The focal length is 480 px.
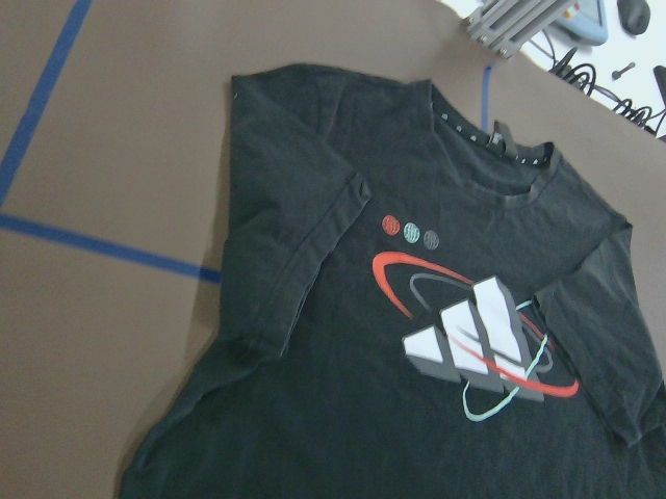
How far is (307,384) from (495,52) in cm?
46.8

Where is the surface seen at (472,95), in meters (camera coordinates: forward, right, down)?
(0.550, 0.158, -0.179)

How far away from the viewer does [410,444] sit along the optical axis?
383 millimetres

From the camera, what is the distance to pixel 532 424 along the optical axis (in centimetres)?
44.8

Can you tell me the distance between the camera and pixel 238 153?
0.380 m

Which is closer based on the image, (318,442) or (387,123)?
(318,442)

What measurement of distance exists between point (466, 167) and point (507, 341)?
7.12 inches

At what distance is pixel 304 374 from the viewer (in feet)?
1.176

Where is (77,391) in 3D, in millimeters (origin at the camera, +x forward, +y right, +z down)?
(290, -153, 83)

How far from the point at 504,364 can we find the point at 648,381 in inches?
7.36

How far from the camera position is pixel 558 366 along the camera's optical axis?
0.489 metres

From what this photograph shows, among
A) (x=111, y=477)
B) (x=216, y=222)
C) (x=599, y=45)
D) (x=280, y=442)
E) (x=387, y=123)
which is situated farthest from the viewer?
(x=599, y=45)

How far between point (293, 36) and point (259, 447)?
354mm

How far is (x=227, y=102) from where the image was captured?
15.58 inches

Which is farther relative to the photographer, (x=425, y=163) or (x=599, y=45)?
(x=599, y=45)

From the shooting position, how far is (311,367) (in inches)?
14.28

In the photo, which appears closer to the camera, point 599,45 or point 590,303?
point 590,303

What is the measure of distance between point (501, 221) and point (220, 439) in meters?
0.349

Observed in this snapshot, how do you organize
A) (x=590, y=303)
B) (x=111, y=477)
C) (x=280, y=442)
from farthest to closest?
(x=590, y=303), (x=280, y=442), (x=111, y=477)

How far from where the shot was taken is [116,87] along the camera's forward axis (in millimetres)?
354

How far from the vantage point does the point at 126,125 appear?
1.147 feet

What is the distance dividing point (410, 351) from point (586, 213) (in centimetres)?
32.3

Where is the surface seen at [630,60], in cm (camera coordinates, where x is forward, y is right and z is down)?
(99.7, 61.4, -39.7)
